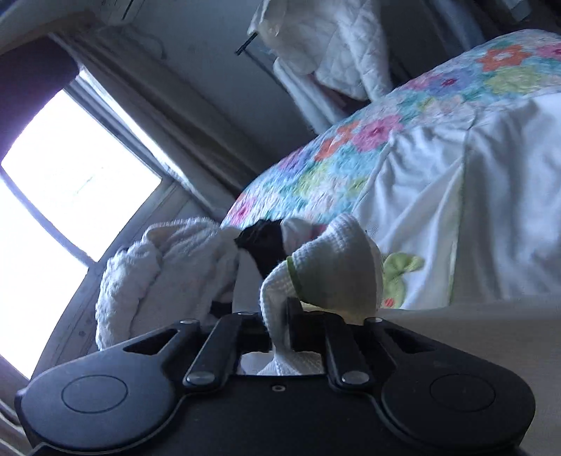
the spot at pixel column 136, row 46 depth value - 123.9 centimetres.
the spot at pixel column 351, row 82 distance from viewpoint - 88.6 centimetres.
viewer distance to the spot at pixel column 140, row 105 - 113.2 centimetres.
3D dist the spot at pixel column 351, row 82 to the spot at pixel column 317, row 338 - 109.6 centimetres.
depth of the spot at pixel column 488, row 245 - 20.1 centimetres.
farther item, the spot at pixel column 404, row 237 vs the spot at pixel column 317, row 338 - The spot at pixel column 404, row 237.
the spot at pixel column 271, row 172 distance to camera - 104.5 centimetres.
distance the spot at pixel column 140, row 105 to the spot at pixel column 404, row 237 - 141.5 centimetres.
